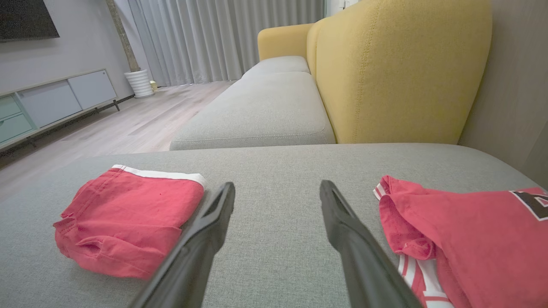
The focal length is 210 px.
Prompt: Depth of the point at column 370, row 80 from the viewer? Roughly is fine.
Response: 49 centimeters

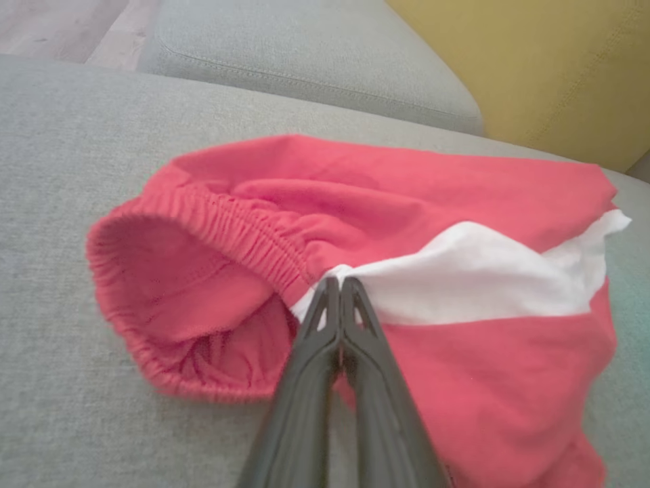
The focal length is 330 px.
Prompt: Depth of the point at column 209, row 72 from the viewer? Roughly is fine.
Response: 42 centimeters

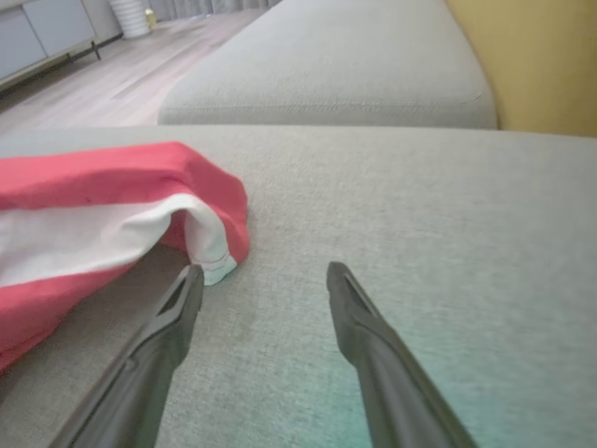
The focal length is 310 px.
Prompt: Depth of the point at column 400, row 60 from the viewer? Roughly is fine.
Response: 50 centimeters

